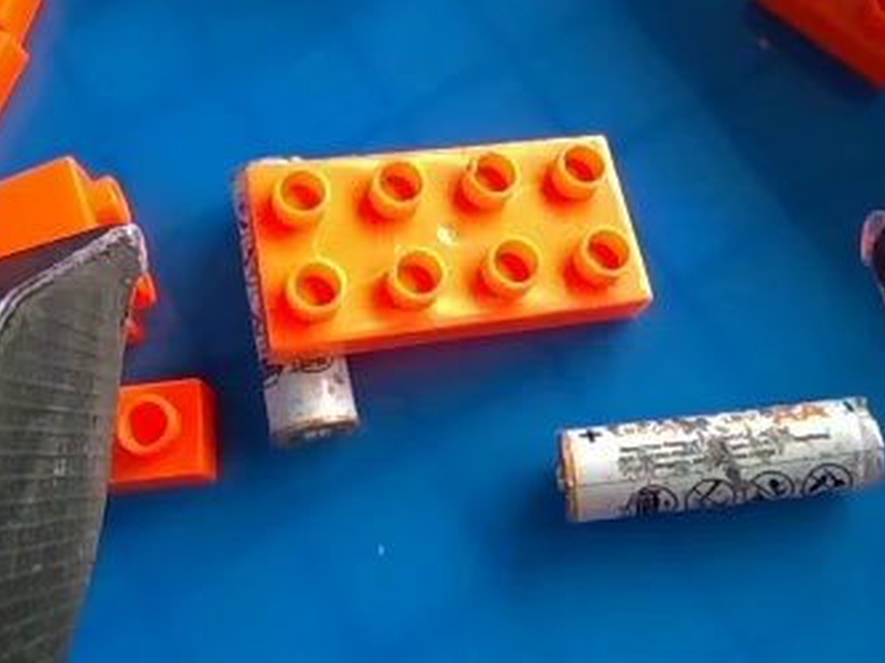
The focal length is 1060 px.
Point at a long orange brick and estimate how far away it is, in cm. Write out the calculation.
Position in the image: (438, 240)
Edge pixels: (247, 271), (628, 207)
Size in pixels = √((628 - 247)² + (271 - 207)²) = 386 px
Real size ≈ 6.2 cm
Depth = focal length × real size / size in pixels = 1060 × 6.2 / 386 = 17.0 cm
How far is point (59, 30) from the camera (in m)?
0.20
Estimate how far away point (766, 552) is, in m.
0.16
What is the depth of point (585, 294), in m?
0.17
